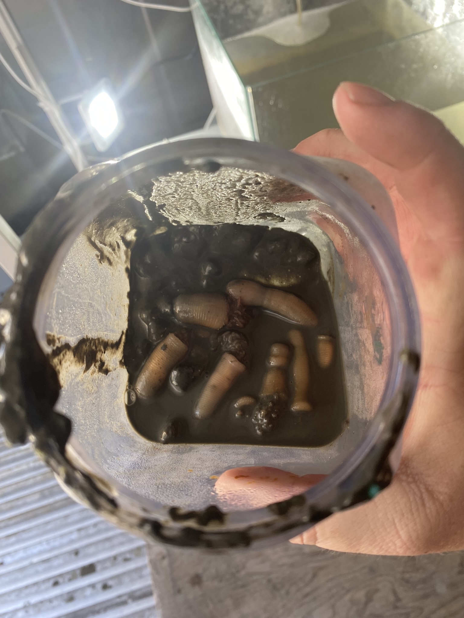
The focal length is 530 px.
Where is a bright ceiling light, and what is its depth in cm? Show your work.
Pixel: (101, 115)
Opposite edges: (98, 83), (105, 149)
Size in pixels = √((105 − 98)² + (149 − 83)²) = 66 px
Real size ≈ 20.0 cm
Distance from the camera = focal length × real size / size in pixels = 530 × 20.0 / 66 = 160.6 cm
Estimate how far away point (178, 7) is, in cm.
145.6
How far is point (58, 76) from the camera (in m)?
1.542
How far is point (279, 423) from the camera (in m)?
0.895
